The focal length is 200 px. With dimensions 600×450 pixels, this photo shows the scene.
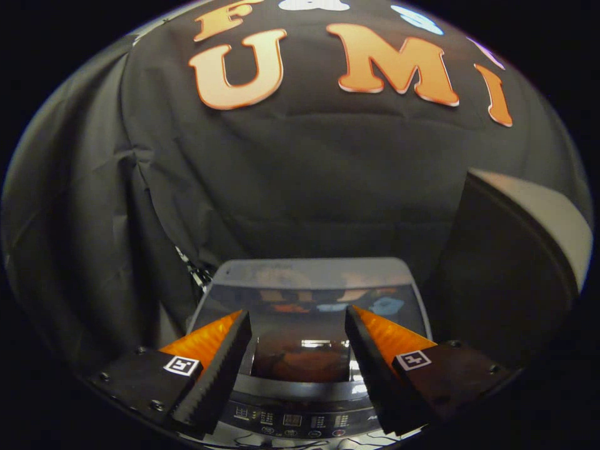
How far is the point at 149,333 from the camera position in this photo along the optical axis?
1.631 ft

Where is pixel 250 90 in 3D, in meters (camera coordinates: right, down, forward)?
(-0.139, -0.447, 0.442)

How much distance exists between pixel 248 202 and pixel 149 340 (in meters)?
0.760

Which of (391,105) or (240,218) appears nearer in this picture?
(391,105)

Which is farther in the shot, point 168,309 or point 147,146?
point 168,309

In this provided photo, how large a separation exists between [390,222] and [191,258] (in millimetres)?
773

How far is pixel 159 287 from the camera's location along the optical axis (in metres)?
0.669

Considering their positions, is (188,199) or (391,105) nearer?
(391,105)

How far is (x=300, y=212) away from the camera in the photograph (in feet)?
2.155

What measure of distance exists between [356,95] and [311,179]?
322 millimetres

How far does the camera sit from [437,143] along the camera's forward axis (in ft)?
1.458

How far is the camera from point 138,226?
56.6 cm

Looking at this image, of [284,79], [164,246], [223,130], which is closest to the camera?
[284,79]

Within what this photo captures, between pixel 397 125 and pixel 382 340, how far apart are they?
57.8cm

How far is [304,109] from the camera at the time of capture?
0.466 m

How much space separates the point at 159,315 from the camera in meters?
0.619

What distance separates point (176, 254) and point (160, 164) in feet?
1.375

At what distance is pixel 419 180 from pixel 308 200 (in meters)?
0.361

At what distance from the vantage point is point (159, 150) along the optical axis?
1.736ft

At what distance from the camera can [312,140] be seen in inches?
20.46

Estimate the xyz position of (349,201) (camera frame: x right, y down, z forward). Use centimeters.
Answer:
(15.4, -8.3, 60.7)

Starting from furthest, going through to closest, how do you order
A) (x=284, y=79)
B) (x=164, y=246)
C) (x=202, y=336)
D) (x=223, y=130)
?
(x=164, y=246) > (x=223, y=130) > (x=284, y=79) > (x=202, y=336)

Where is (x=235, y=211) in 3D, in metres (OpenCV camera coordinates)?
(-0.232, -0.056, 0.697)
